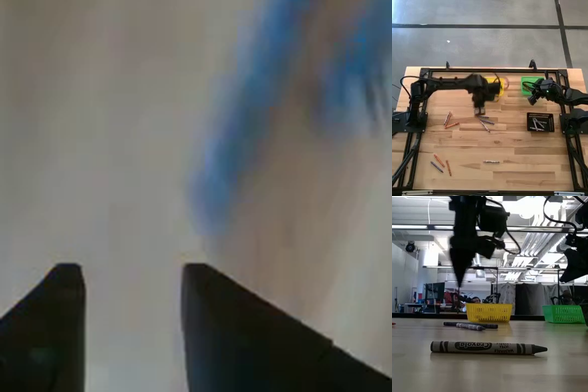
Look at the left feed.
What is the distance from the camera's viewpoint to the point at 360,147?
0.207m

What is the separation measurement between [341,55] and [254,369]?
13.8cm

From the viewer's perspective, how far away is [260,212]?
8.35 inches

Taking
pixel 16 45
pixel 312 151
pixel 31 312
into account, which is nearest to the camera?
pixel 31 312

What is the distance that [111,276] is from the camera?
215 mm

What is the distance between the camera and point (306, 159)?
0.207 meters

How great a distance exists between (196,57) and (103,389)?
0.122 metres

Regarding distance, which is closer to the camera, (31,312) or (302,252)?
(31,312)

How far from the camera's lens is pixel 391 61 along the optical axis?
19.7cm

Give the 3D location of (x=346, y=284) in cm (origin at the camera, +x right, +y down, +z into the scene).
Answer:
(4.8, 2.9, 22.7)

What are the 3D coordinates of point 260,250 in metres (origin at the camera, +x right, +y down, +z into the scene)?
(0.020, 0.017, 0.218)

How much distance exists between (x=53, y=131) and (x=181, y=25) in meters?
0.049

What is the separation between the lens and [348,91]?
0.654ft

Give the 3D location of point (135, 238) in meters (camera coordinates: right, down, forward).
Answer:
(-0.020, 0.014, 0.210)

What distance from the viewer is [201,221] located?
0.211m

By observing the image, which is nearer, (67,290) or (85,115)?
(67,290)

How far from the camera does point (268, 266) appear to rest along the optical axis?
221mm

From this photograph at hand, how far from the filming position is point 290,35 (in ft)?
0.625

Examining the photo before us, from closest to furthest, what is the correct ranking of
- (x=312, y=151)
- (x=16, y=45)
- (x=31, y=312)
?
(x=31, y=312), (x=16, y=45), (x=312, y=151)

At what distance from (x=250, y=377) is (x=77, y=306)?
24 mm

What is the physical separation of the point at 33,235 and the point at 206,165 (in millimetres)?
59

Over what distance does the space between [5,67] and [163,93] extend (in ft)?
0.155

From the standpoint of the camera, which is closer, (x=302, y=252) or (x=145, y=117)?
(x=145, y=117)
